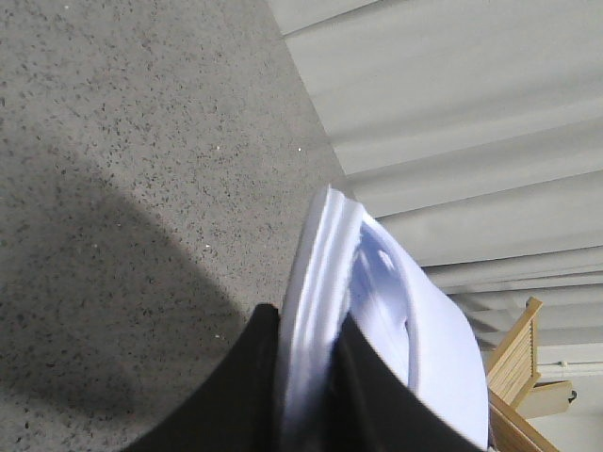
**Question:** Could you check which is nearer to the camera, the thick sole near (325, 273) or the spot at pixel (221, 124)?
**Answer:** The thick sole near (325, 273) is closest.

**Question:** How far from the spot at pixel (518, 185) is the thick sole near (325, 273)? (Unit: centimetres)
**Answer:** 72 centimetres

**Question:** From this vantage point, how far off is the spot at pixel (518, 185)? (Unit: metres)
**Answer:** The spot at pixel (518, 185) sits about 0.73 metres away.

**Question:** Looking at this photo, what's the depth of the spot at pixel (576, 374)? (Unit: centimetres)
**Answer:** About 133 centimetres from the camera.

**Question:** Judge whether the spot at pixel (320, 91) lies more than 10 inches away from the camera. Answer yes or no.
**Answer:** Yes

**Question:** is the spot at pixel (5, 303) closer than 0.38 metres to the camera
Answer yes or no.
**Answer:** Yes

